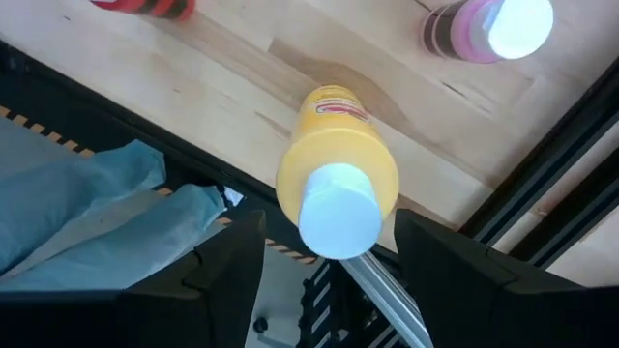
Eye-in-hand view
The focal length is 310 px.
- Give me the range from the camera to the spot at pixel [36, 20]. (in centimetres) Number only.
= 23.4
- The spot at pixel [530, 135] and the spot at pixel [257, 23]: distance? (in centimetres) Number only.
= 22.9
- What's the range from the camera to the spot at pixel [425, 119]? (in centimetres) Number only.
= 24.8
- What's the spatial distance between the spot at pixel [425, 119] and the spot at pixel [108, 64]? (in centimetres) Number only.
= 25.2
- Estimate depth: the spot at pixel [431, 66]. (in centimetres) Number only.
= 23.2
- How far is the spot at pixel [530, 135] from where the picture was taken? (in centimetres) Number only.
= 24.9
